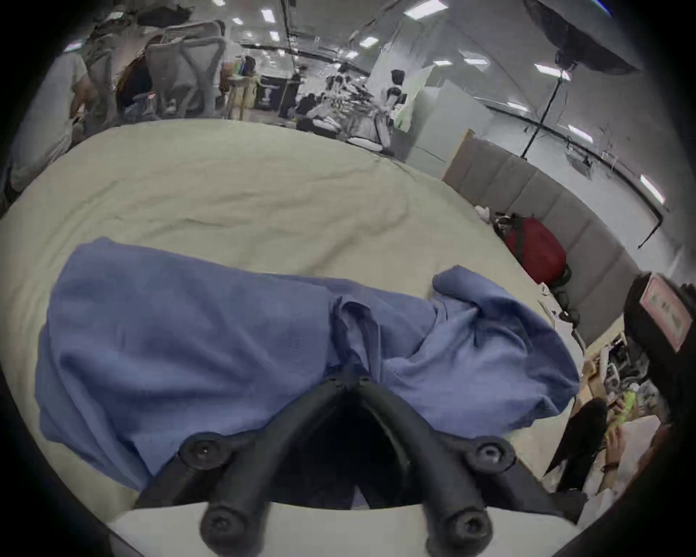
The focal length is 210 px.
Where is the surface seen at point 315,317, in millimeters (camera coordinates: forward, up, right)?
(111, -21, -18)

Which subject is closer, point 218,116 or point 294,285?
point 294,285

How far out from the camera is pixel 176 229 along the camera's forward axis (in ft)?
0.50

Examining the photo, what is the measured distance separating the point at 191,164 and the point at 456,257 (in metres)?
0.49

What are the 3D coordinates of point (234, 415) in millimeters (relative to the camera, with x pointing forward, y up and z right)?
(78, -68, -57)

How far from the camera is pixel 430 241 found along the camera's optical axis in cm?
32.7

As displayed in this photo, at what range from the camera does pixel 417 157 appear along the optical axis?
2672 mm

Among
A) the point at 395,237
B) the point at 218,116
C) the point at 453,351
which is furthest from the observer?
the point at 218,116

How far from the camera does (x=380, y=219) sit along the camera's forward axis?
0.31 meters

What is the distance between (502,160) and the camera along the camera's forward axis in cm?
67.3

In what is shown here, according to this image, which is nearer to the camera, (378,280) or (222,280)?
(222,280)

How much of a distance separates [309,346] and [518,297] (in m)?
0.44

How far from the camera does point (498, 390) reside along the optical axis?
0.13 metres

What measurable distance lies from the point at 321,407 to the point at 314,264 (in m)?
0.13

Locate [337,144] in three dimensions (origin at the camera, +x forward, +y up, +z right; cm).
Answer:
(71.5, 54.1, -4.5)

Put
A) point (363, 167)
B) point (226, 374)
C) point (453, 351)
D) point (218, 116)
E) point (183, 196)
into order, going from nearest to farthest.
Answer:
point (226, 374)
point (453, 351)
point (183, 196)
point (363, 167)
point (218, 116)

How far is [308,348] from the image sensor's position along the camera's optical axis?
104mm

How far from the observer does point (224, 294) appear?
0.11 m

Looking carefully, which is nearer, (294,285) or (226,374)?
(226,374)

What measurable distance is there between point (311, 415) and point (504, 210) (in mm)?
1001

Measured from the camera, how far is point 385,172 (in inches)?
23.13

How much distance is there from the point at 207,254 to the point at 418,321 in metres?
0.18

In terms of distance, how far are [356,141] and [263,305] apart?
300.3cm
